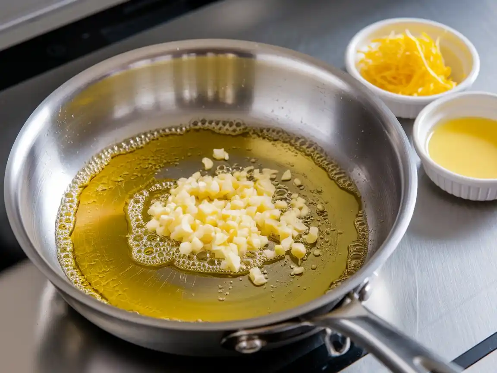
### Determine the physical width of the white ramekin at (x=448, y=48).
9.8 cm

